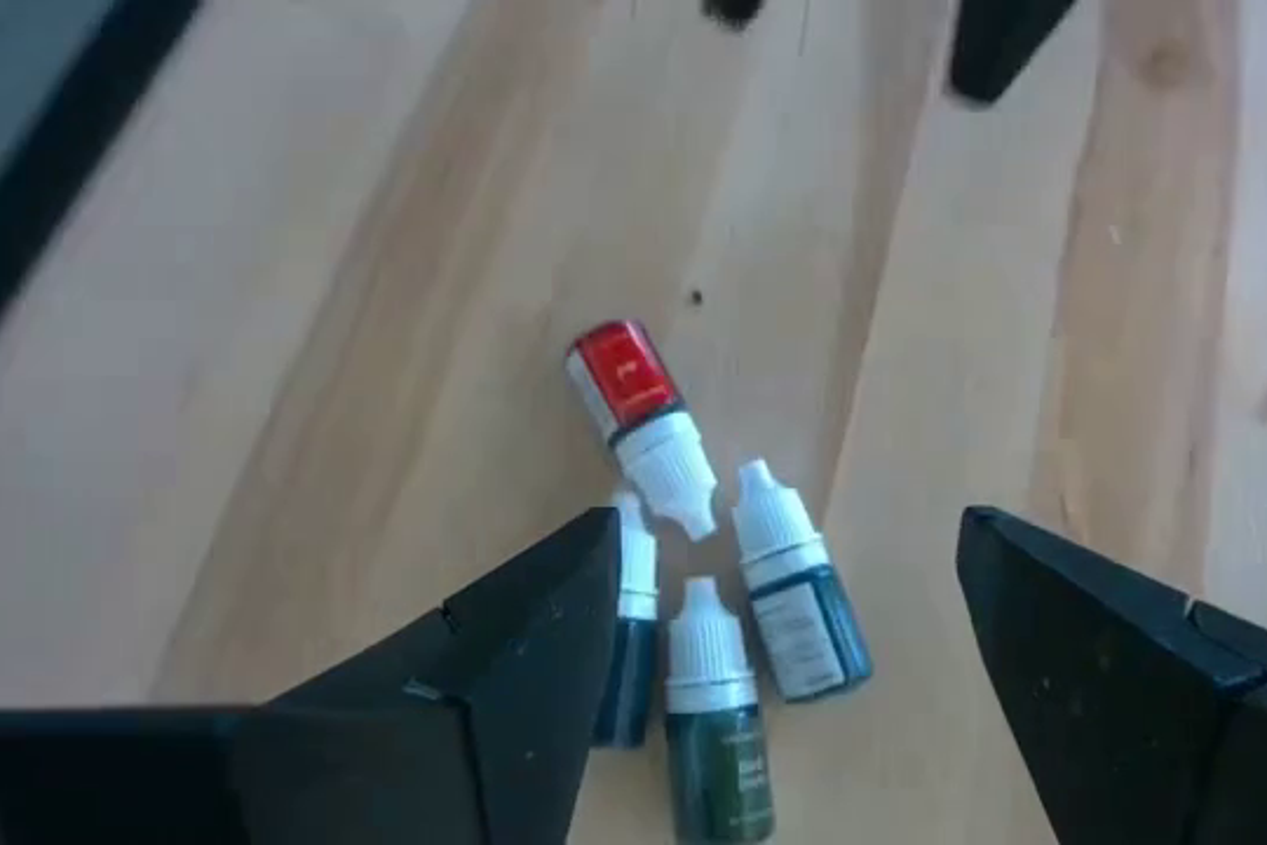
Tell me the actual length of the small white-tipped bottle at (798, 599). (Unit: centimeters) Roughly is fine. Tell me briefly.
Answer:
In real life, the small white-tipped bottle at (798, 599) is about 5 cm long.
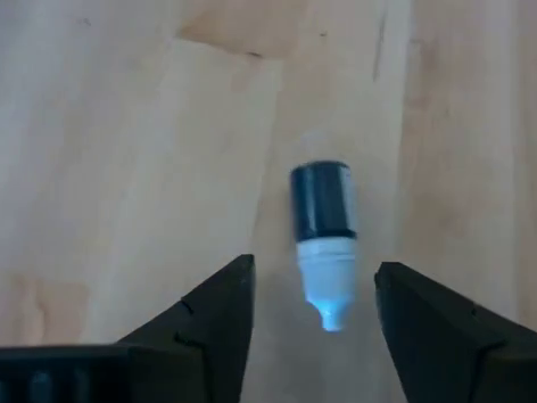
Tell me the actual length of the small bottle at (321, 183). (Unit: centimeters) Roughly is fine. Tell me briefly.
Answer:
In real life, the small bottle at (321, 183) is about 5 cm long.
